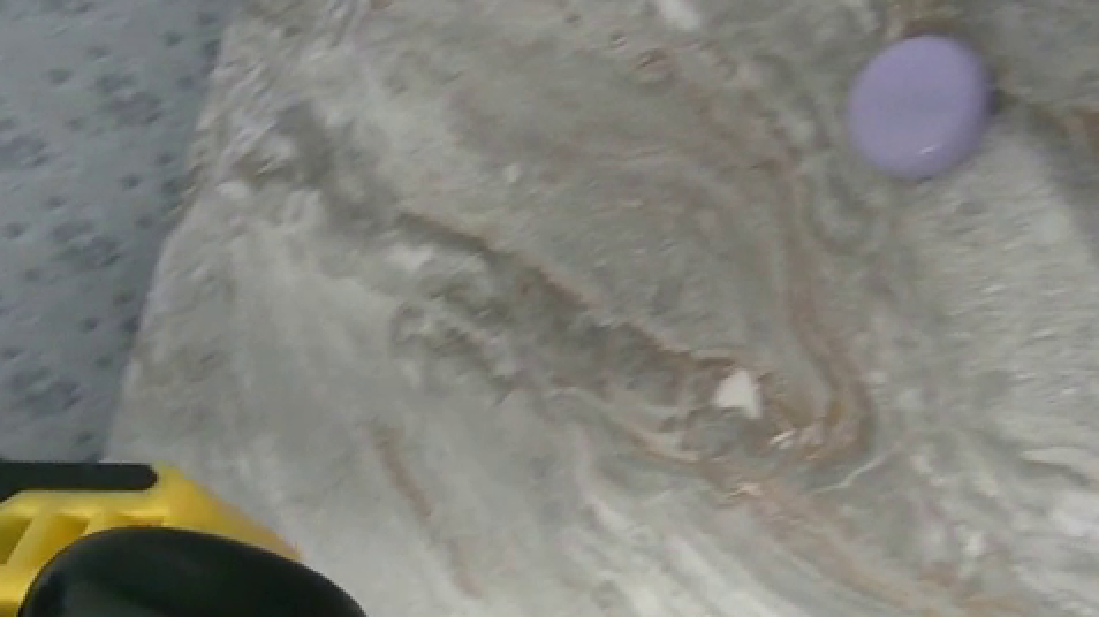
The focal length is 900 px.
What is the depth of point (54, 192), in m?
0.657
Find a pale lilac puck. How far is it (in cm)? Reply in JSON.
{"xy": [922, 97], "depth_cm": 30.6}
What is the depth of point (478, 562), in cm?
41.9
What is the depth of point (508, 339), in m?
0.433
